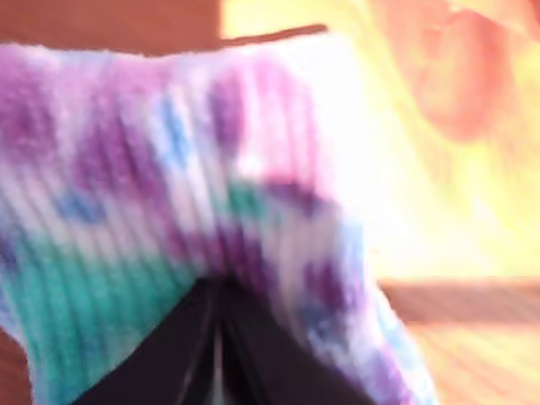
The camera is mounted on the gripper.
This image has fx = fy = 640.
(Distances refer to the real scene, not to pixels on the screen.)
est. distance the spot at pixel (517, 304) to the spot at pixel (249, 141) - 7.2 centimeters
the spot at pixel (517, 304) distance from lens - 14.6 centimeters
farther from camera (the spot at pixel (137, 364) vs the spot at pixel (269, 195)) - The spot at pixel (269, 195)
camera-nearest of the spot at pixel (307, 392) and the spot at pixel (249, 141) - The spot at pixel (307, 392)
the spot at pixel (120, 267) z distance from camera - 12.2 centimeters
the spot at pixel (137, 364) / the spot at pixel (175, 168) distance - 3.6 centimeters
